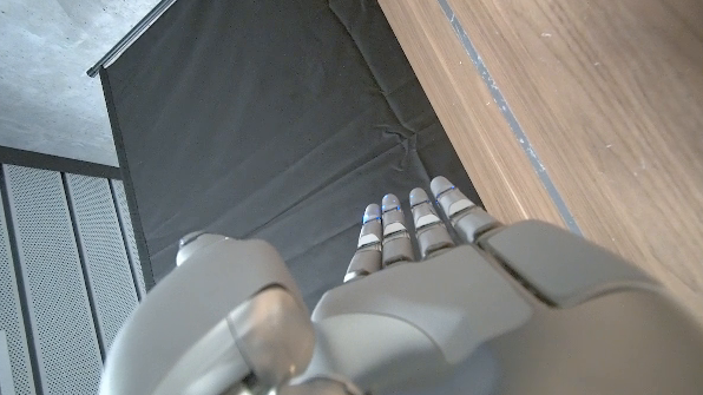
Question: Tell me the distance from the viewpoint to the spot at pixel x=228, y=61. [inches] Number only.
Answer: 29.2

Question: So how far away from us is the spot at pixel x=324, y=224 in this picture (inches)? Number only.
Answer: 23.4

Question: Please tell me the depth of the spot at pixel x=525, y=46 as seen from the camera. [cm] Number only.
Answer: 21.0

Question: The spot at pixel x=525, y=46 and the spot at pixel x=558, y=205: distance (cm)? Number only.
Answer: 15.0

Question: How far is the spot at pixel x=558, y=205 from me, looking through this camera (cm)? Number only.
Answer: 26.5

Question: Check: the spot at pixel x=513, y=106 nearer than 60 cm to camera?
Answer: Yep

